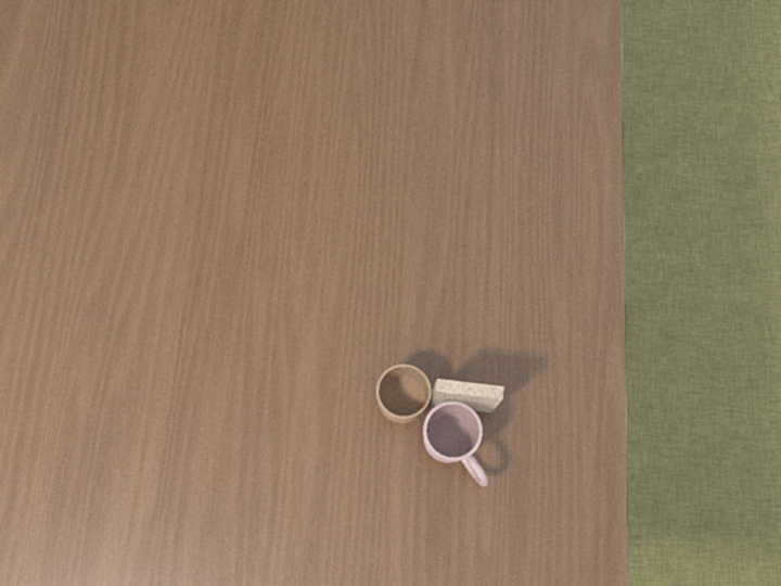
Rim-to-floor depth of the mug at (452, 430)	7.1 cm
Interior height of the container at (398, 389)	5.3 cm
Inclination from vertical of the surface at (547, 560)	90°
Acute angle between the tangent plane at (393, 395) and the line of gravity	90°
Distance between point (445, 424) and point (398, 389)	7.9 cm
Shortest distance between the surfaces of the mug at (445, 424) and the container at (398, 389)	0.9 cm
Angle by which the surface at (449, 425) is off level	0°
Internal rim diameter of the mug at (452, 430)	6.6 cm
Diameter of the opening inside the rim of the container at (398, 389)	6.5 cm
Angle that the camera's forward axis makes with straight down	16°
